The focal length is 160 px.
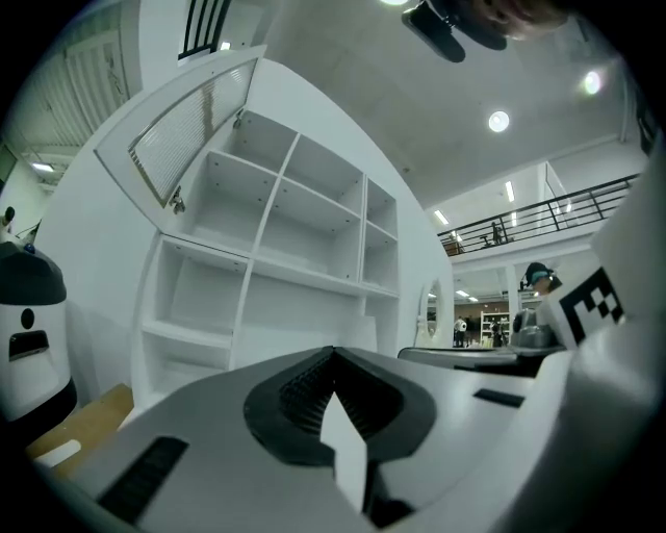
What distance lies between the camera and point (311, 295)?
76.7 cm

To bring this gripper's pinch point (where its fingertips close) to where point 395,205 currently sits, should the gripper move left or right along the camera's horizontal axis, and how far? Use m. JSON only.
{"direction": "right", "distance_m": 0.387}

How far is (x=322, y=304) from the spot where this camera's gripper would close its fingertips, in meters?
0.697

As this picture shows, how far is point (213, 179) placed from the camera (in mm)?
507

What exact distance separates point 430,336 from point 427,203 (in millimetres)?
4503

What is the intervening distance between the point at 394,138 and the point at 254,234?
418.9cm

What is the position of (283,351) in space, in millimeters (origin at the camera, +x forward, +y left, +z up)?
(641, 219, -380)

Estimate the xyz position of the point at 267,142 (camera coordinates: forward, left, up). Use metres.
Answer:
(0.624, 0.318, 0.618)

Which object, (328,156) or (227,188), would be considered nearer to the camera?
(227,188)

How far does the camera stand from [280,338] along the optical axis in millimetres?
647

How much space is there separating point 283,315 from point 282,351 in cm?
16.2

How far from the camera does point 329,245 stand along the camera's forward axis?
0.863 m

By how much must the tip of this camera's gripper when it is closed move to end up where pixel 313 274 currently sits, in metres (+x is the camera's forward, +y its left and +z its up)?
(0.407, 0.070, 0.029)

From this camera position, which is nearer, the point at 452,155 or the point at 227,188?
the point at 227,188

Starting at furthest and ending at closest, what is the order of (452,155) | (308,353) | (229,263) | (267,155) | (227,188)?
(452,155) > (267,155) > (227,188) > (229,263) > (308,353)

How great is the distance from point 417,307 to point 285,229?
4.141ft

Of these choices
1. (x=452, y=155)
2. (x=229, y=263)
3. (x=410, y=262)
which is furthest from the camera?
(x=452, y=155)

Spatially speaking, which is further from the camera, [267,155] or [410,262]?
[410,262]

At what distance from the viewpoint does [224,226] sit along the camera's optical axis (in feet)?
1.907

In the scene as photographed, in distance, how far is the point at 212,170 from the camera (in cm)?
45.6

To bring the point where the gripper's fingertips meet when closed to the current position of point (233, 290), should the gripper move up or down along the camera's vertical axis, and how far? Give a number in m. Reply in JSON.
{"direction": "down", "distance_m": 0.042}

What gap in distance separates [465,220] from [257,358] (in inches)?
239.26

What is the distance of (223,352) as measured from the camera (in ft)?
1.489

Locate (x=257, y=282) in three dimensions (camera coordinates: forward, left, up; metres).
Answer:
(0.635, 0.320, -0.067)

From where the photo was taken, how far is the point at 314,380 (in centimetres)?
8.1

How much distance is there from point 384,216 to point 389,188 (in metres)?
0.653

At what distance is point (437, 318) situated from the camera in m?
1.513
